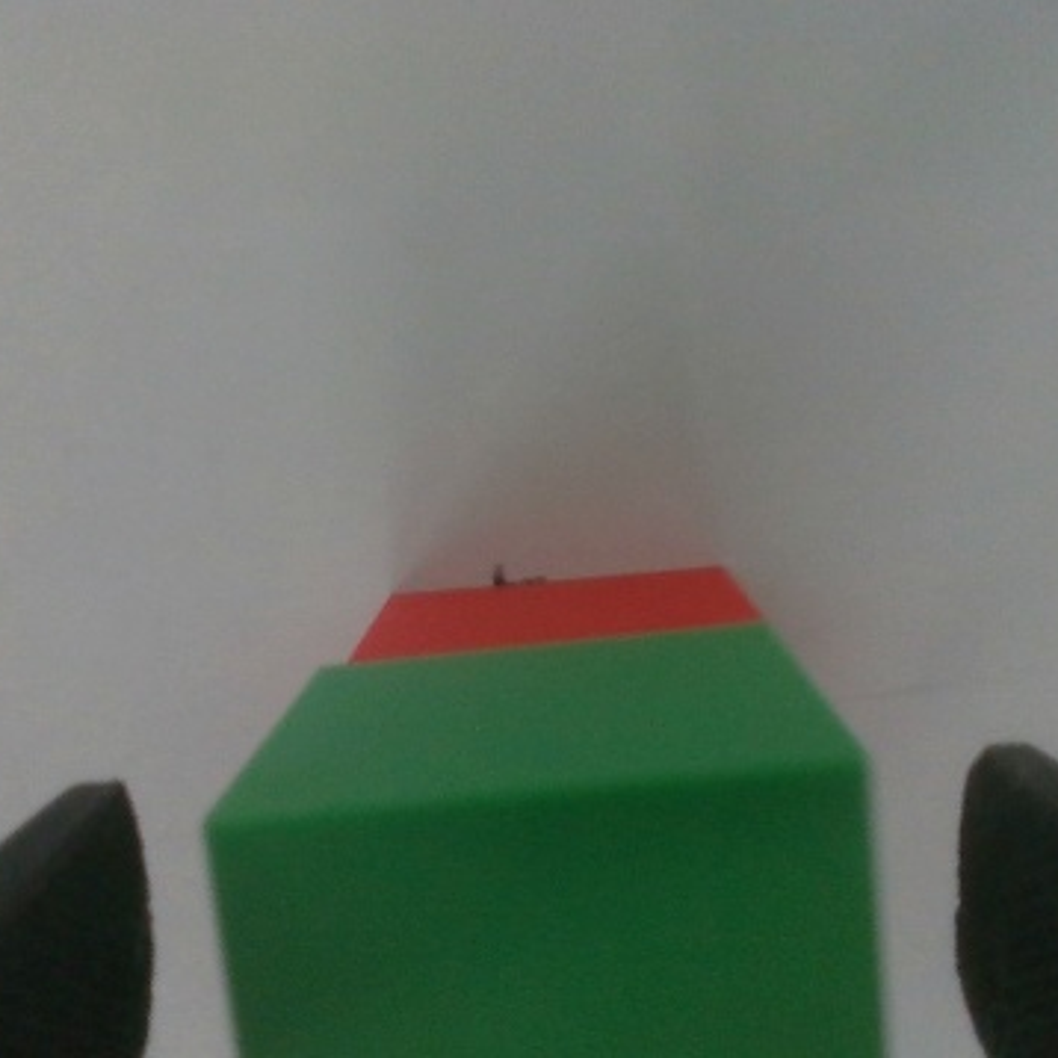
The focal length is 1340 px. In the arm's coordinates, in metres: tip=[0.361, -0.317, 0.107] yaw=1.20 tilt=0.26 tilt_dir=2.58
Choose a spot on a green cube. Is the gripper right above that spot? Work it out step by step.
Green cube: pixel (554, 852)
Spot straight below the gripper: (567, 874)
Offset right in the image ~ -0.001 m
Offset up in the image ~ 0.009 m
Image right, in the arm's axes = (cos(yaw), sin(yaw)) = (cos(1.20), sin(1.20)) = (0.362, 0.932)
Image up, in the arm's axes = (-sin(yaw), cos(yaw)) = (-0.932, 0.362)
Move = offset right * image right + offset up * image up = -0.001 * (0.362, 0.932) + 0.009 * (-0.932, 0.362) = (-0.009, 0.002) m
Goal = tip + move = (0.361, -0.317) + (-0.009, 0.002) = (0.352, -0.315) m
Distance to move = sqrt((-0.009)**2 + 0.002**2) = 0.009 m
Lined up (within 0.02 m)? 0.009 < 0.02, so yes
